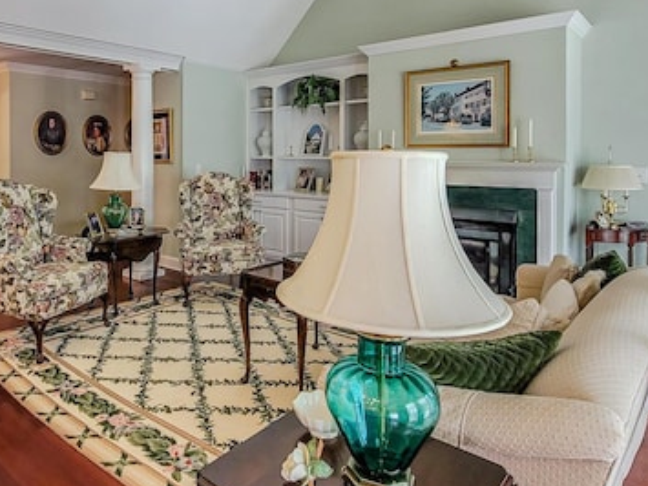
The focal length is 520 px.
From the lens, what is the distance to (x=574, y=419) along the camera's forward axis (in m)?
1.31

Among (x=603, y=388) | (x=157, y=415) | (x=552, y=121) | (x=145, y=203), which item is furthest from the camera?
(x=145, y=203)

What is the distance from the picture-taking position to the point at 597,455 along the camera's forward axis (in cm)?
129

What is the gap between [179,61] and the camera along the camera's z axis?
205 inches

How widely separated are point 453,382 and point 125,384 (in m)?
1.96

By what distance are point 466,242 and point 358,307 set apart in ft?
13.1

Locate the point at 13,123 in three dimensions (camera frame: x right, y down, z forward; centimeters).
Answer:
(-358, -137, 533)

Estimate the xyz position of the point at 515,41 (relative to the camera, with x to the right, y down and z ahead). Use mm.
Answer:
(1466, -1615, 4343)

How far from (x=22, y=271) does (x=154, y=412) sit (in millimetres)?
1269

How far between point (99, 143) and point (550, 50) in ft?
16.6

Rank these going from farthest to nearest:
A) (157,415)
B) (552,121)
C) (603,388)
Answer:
(552,121) > (157,415) > (603,388)

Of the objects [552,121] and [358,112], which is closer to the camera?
[552,121]

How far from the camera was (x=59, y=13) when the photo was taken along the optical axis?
382 centimetres

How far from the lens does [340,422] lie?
1063 mm

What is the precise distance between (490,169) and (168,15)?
3.12 meters

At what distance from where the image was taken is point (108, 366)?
301 cm

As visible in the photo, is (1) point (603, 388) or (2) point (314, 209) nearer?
(1) point (603, 388)

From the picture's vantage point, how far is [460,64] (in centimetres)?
456

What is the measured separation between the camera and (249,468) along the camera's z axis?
112cm

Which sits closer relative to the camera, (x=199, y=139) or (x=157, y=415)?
(x=157, y=415)

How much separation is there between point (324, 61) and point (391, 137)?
124 cm

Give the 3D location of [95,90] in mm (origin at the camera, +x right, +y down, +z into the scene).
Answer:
(-2970, -1983, 6186)

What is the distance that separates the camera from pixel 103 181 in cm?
407
